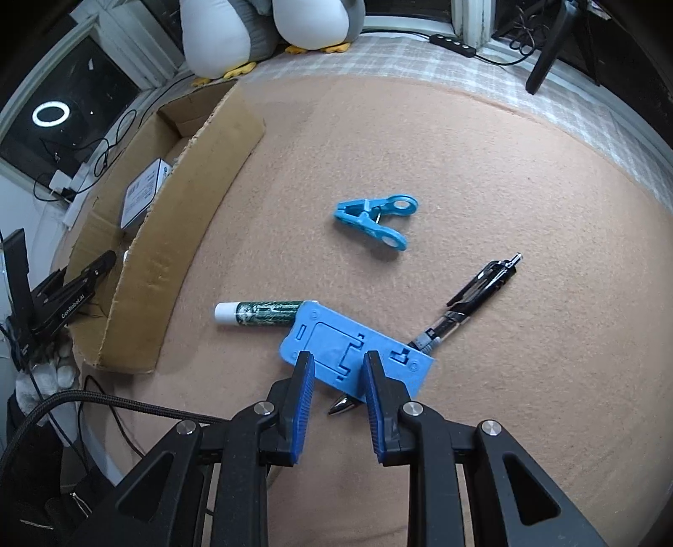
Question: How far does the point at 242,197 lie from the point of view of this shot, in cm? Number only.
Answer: 19.7

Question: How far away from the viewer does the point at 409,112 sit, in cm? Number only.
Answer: 18.3

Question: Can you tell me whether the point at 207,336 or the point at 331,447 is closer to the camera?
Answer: point at 331,447

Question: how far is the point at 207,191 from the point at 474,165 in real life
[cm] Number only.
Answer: 20.6

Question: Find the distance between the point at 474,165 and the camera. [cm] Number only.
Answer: 15.8

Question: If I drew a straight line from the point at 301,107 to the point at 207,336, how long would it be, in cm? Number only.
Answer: 23.2

